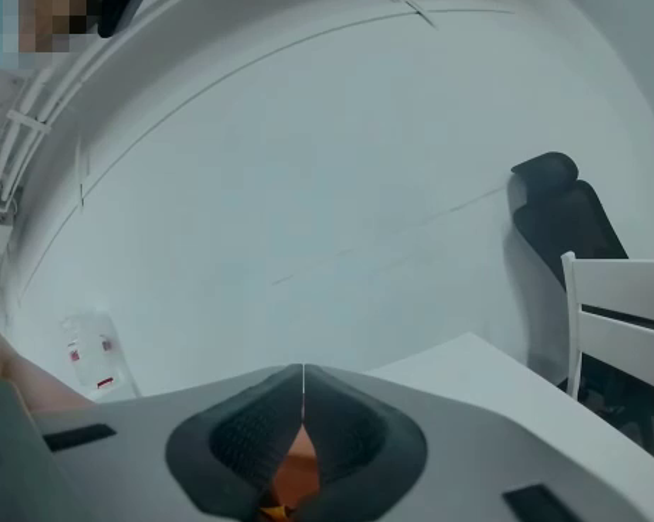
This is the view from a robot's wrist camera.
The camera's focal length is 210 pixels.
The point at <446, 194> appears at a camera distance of 0.72 m.
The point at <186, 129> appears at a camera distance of 0.84 m.
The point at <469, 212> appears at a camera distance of 0.71 m.
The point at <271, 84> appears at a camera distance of 0.79 m.
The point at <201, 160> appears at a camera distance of 0.82 m.
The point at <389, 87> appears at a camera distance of 0.74 m.
